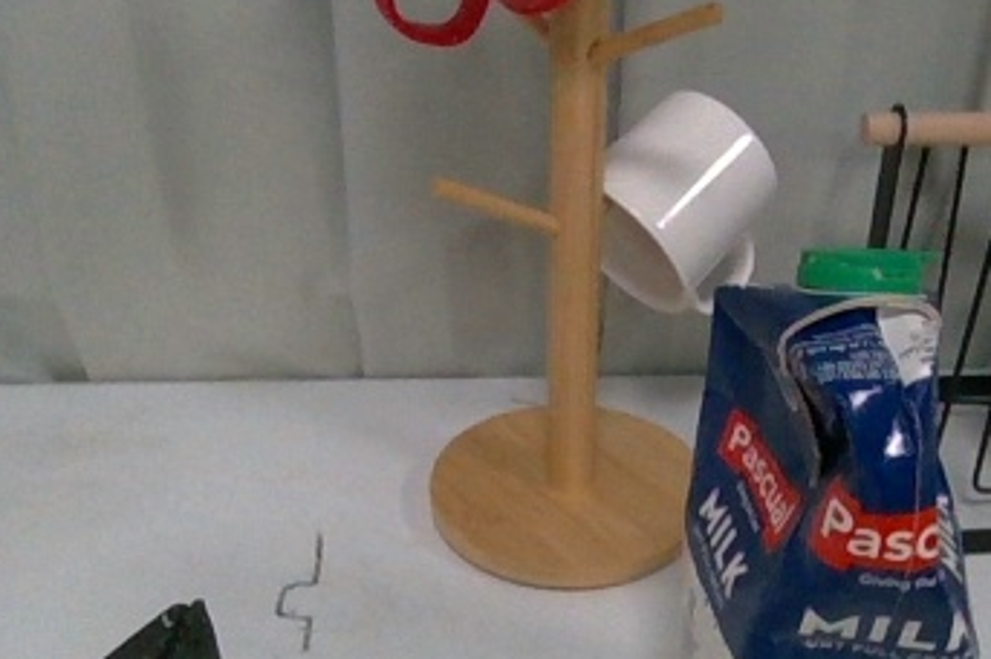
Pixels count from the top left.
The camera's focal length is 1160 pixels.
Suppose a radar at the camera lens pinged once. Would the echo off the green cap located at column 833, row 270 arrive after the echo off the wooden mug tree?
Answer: No
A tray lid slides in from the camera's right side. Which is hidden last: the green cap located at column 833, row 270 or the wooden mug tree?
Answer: The wooden mug tree
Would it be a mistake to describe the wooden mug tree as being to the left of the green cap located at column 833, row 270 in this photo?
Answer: No
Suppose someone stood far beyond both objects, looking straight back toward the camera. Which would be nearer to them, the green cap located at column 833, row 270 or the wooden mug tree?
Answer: The wooden mug tree
